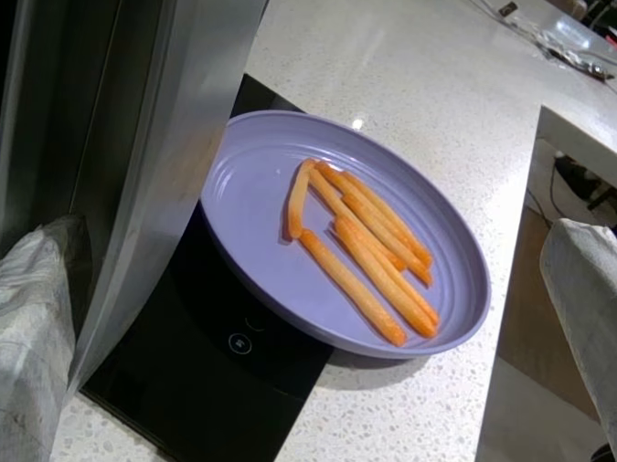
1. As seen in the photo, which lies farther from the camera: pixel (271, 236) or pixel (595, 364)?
Pixel (271, 236)
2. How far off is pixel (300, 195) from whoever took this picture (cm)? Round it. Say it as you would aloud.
Thirty-eight centimetres
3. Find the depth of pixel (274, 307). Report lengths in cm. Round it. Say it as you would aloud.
Twenty-nine centimetres
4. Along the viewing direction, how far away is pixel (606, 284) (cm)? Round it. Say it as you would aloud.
Ten centimetres
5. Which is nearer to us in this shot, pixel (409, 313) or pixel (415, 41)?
Pixel (409, 313)
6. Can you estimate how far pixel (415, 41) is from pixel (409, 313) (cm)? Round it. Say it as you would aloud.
Forty-eight centimetres
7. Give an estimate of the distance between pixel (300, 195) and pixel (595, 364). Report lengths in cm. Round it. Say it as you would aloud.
Twenty-nine centimetres
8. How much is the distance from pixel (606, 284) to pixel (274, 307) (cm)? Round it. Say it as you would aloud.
Twenty centimetres
